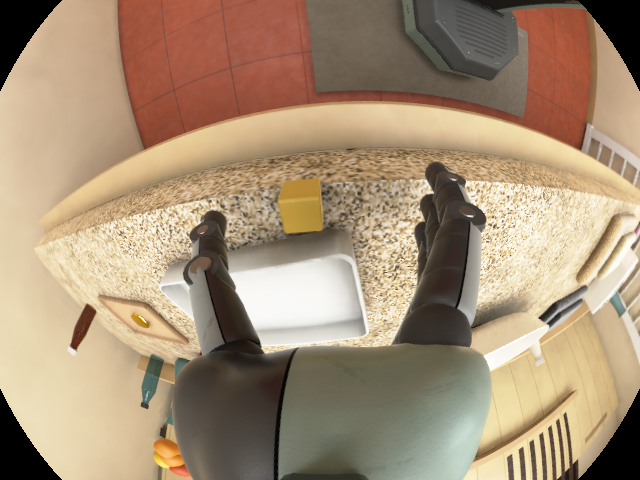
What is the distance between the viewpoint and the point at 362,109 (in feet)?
0.597

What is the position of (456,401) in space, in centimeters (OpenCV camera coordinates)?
(2.3, 2.7, 2.3)

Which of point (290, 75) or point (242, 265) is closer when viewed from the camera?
point (242, 265)

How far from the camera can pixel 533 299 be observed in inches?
12.51

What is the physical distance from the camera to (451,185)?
3.33 inches

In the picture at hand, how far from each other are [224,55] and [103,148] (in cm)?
73.8

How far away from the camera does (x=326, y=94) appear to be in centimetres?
79.3

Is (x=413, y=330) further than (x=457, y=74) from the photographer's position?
No

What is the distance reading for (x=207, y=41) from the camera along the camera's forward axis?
22.27 inches

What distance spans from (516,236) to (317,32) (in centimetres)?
97.2

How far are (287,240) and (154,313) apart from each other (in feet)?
1.091

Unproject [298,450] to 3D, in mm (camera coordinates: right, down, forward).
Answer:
(-3, 29, 19)

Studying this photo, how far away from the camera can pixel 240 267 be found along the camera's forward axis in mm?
169

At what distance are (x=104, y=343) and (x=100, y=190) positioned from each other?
88.6cm

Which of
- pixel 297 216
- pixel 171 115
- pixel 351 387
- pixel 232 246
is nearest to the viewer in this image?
pixel 351 387

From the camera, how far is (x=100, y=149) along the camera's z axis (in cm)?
55.8

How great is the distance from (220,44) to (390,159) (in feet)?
3.405

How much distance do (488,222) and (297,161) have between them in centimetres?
20.8

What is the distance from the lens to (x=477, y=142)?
19.2cm

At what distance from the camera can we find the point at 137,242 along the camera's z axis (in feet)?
0.625

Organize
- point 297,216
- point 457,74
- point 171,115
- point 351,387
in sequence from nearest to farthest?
point 351,387 → point 297,216 → point 457,74 → point 171,115

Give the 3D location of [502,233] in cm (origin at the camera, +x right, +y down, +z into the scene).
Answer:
(21.3, -0.8, 18.3)
